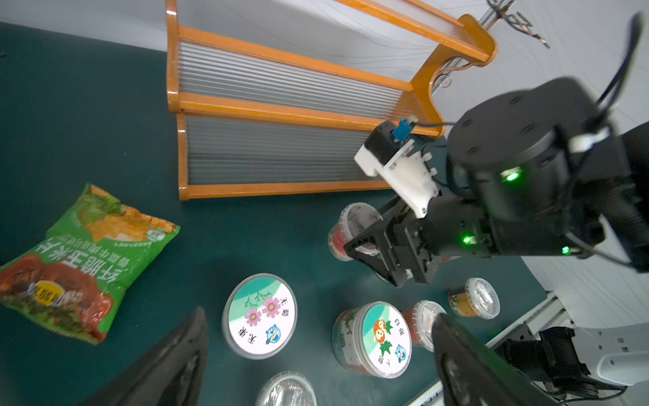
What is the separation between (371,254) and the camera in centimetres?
28.4

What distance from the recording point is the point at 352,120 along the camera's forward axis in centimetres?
37.8

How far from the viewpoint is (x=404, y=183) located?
217 mm

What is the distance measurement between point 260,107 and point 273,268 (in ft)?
0.762

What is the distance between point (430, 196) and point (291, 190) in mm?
263

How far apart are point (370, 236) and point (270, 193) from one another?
8.59 inches

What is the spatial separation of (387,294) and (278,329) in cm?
24.9

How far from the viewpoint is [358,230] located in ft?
1.057

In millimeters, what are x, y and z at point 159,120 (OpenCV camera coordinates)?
(-301, -141, 406)

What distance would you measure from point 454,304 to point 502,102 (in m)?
0.440

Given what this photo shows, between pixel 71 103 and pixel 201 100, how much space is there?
27.7 cm

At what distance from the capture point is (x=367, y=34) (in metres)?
0.624

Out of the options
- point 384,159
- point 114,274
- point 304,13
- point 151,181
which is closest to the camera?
point 384,159

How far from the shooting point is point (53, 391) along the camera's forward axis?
0.764 feet

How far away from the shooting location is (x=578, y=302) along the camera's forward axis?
62.5 centimetres

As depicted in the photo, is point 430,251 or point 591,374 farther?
point 591,374

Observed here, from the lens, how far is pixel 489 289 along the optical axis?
0.464 m

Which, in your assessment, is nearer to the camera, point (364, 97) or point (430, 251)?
point (430, 251)

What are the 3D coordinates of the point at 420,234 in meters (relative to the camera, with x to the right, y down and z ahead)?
(0.096, 0.029, 0.231)

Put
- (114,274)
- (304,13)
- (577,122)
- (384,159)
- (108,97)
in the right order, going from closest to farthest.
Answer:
1. (577,122)
2. (384,159)
3. (114,274)
4. (108,97)
5. (304,13)

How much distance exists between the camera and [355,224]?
322 mm

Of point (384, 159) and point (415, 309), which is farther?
point (415, 309)

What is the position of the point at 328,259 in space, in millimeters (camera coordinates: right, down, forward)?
(6, 96, 422)
